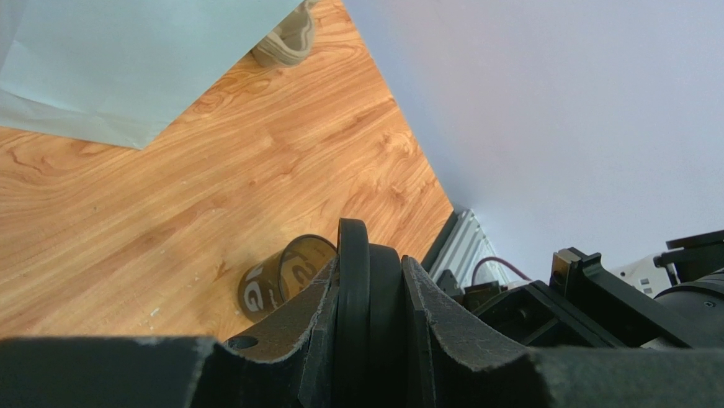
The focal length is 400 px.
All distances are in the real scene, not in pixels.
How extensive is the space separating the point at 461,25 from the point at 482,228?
429mm

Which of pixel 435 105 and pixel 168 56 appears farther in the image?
pixel 435 105

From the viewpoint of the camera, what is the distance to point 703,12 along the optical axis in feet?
1.916

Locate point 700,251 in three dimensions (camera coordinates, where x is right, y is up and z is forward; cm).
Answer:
(34.5, -4.9, 39.4)

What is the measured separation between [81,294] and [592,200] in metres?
0.817

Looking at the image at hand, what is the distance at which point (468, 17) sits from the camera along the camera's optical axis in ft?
2.370

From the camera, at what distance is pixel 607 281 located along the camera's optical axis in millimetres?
152

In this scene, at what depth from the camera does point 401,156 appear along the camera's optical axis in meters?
0.750

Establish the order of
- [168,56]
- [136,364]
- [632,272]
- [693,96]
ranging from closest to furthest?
[136,364], [168,56], [632,272], [693,96]

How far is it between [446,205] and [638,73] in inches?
15.68

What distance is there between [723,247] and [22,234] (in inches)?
24.24

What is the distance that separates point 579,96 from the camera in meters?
0.701

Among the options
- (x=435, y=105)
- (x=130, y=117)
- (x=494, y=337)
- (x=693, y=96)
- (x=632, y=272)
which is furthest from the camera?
(x=435, y=105)

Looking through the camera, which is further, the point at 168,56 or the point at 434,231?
the point at 434,231

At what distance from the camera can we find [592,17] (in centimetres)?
64.2

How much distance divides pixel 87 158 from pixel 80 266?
3.67 inches

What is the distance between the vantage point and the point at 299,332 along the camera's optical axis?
77mm

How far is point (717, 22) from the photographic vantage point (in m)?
0.582

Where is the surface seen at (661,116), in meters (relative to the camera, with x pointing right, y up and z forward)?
(0.507, 0.148, 0.662)

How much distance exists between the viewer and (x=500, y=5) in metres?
0.693

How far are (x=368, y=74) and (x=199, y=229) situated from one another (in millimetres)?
465

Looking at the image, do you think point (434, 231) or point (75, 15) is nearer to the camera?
point (75, 15)

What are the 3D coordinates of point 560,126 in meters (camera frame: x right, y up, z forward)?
(0.369, 0.143, 0.737)
